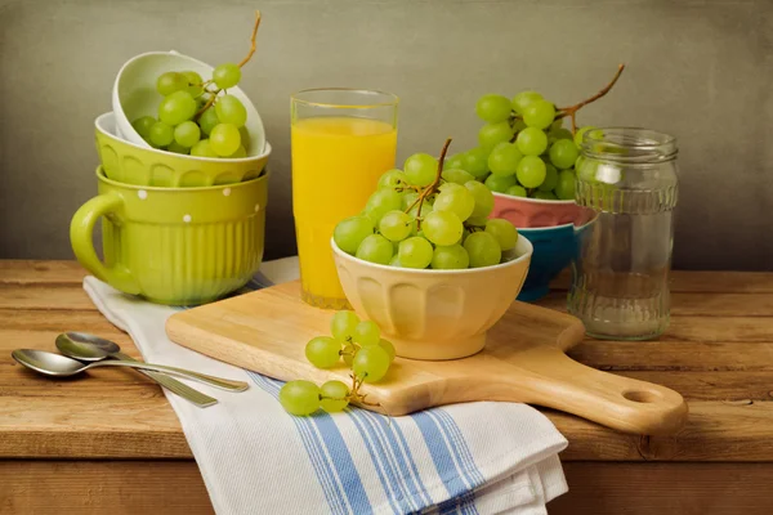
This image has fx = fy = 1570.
Q1. what is distance of the glass jar at (625,233) to the camera
(in centimetres) Just the number.
A1. 102.2

Q2. In the actual world, the glass jar at (625,233) is how far from the bunch of green grapes at (428,220) (centimetres)? Just the number.
A2. 19.2

Q3. How long is the silver spoon at (77,367) from one end to the other (centimetres)? Just the number.
A3. 14.1

Q4. How long is the glass jar at (625,233) in reality (centimetres)? Just the number.
A4. 13.6

Q5. For this image, determine the depth of the yellow ceramic bowl at (434,301). (in centimetres) Just the number.
A5. 89.5

Q6. How wide must the gripper open to fit around the glass jar at (625,233) (centimetres)? Just the number.
A6. 5.9

